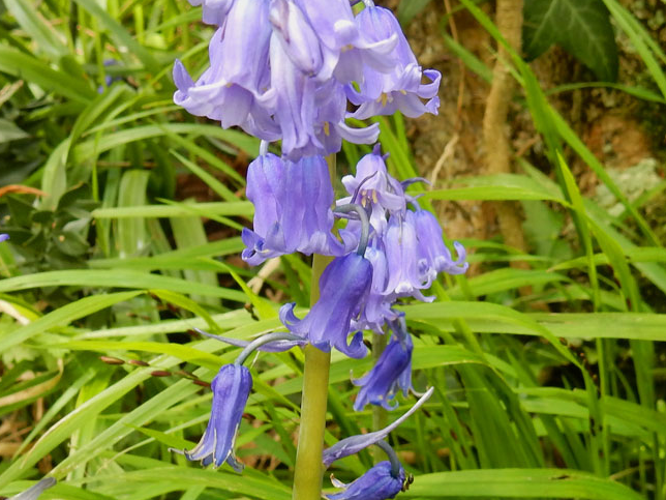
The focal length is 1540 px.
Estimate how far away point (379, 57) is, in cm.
29.1
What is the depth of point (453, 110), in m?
0.569
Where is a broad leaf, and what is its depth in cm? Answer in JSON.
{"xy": [570, 27], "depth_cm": 53.1}
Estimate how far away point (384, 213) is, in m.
0.333
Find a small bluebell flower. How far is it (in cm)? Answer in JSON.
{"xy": [290, 208], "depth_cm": 29.9}
